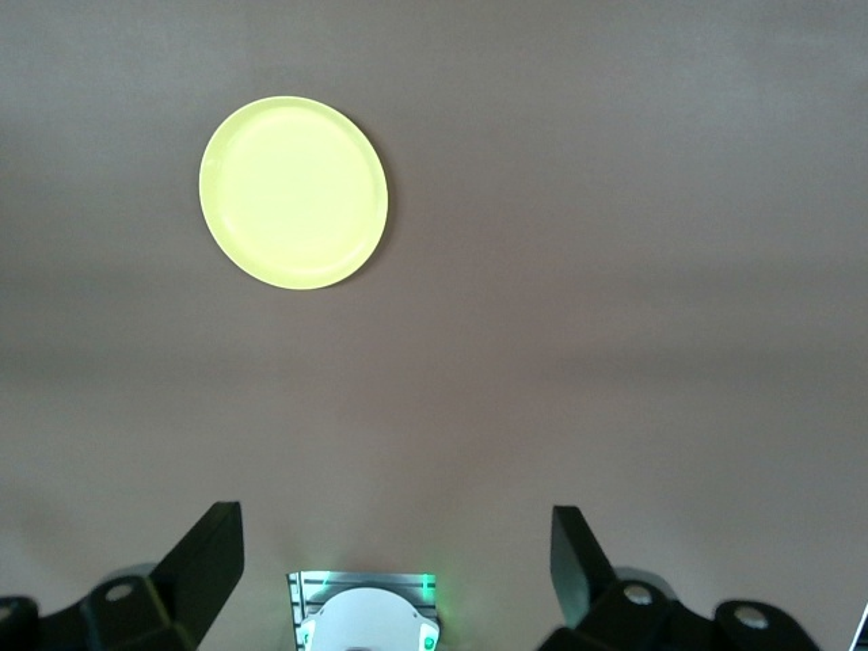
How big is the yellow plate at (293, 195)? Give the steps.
Actual span ≈ 18.5 cm
Edges: (293, 98), (293, 288)
Span in the image = 288 - 98 = 190 px
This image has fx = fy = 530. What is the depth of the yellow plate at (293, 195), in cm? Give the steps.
Distance from the camera = focal length · actual span / span in the image = 530 · 18.5 / 190 = 51.6 cm
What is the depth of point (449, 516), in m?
0.658
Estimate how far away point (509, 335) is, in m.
0.576
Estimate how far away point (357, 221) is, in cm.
53.4
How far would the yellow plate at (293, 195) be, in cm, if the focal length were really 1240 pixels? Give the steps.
Distance from the camera = focal length · actual span / span in the image = 1240 · 18.5 / 190 = 120.7 cm
